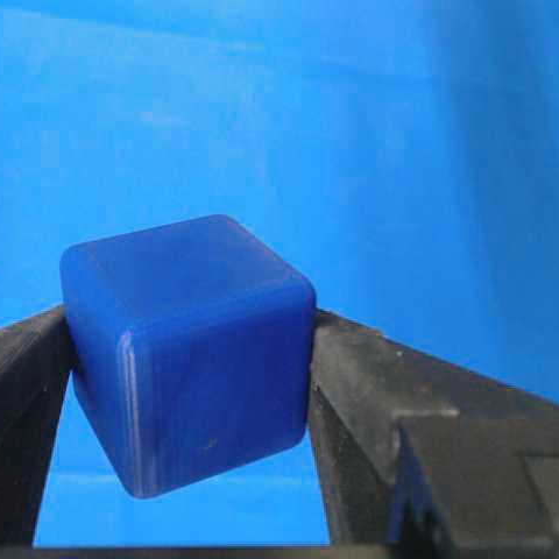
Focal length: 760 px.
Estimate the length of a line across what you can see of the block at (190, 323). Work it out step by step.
True size ≈ 5.3 cm
Endpoints: (169, 225), (222, 470)
Apparent size = √((222 - 169)² + (470 - 225)²) = 251 px
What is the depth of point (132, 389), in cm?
12.6
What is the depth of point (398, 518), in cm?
9.7
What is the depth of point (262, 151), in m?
0.475
